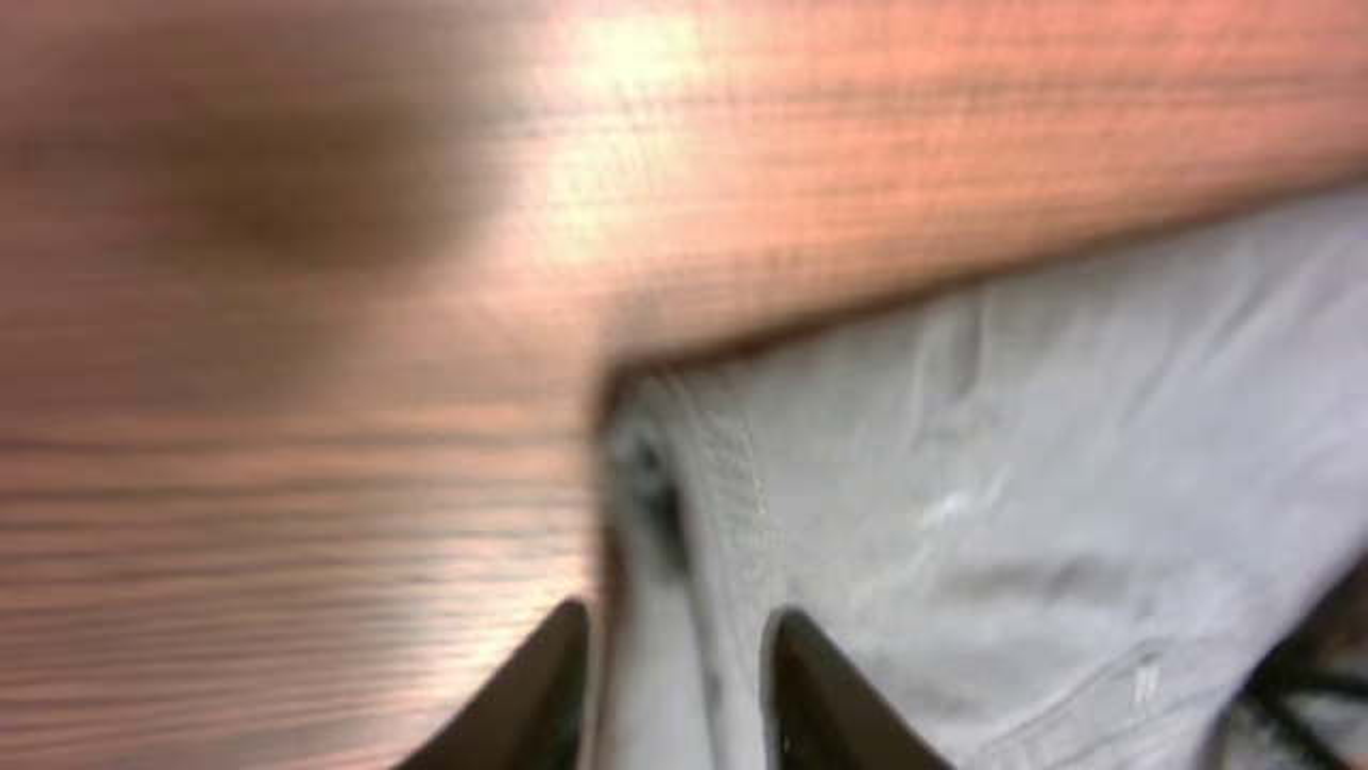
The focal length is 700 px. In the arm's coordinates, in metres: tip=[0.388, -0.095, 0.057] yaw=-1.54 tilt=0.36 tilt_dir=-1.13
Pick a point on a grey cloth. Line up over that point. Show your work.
Grey cloth: at (1033, 473)
Where the gripper would land: (584, 447)
Offset right in the picture ≈ 0.134 m
Offset up in the picture ≈ -0.026 m
Picture right, in the arm's axes = (cos(yaw), sin(yaw)) = (cos(-1.54), sin(-1.54)) = (0.031, -1.000)
Picture up, in the arm's axes = (-sin(yaw), cos(yaw)) = (1.000, 0.031)
Move = offset right * picture right + offset up * picture up = 0.134 * (0.031, -1.000) + (-0.026) * (1.000, 0.031) = (-0.022, -0.135) m
Goal = tip + move = (0.388, -0.095) + (-0.022, -0.135) = (0.366, -0.230) m
Distance to move = sqrt((-0.022)^2 + (-0.135)^2) = 0.137 m
Already lined up (within 0.02 m)? 0.137 >= 0.02, so no
